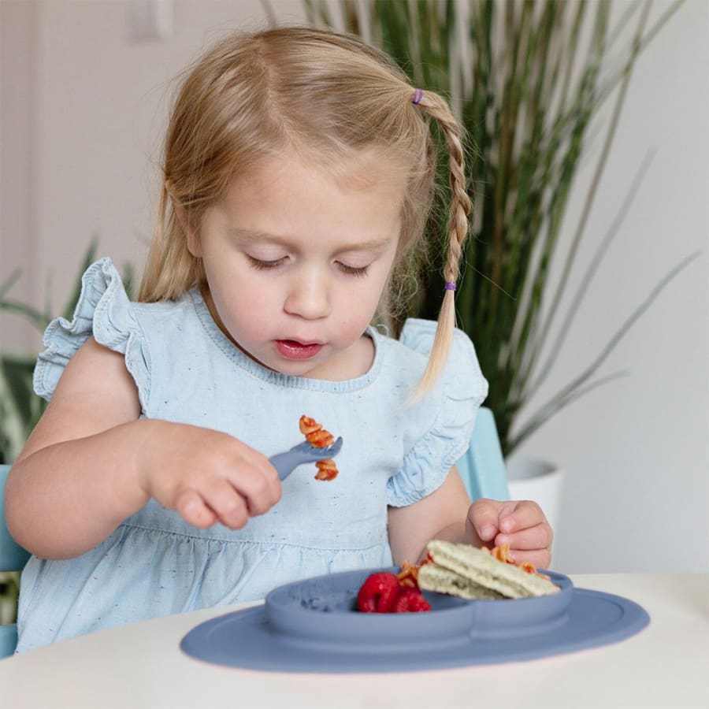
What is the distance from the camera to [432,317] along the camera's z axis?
1.96 metres

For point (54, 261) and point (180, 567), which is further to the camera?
point (54, 261)

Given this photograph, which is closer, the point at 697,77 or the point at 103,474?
the point at 103,474

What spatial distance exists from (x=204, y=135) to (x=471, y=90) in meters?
1.09

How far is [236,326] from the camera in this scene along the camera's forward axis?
3.27 ft

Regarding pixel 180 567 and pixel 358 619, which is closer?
pixel 358 619

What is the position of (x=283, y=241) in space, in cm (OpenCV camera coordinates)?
(-6, -10, 93)

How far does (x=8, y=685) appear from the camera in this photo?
567 mm

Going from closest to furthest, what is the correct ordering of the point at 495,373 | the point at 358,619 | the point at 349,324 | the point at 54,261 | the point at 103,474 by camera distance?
the point at 358,619
the point at 103,474
the point at 349,324
the point at 495,373
the point at 54,261

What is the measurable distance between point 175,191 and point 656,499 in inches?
57.4

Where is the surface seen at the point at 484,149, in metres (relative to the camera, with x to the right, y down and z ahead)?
(0.24, -0.38, 1.98)

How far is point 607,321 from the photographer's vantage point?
222 cm

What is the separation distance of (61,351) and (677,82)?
1518mm

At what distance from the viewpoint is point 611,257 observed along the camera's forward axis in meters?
2.21

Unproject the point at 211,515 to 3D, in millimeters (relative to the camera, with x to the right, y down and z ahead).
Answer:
(-91, 102, 672)

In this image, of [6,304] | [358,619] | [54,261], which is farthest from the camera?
[54,261]

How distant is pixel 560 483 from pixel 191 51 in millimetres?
1462

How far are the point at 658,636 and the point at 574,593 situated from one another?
10 cm

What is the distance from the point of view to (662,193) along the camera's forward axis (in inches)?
84.6

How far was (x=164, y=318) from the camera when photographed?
1.11 meters

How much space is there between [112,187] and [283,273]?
200 cm

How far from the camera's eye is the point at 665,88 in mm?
2129

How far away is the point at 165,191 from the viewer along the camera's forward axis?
1.14 metres
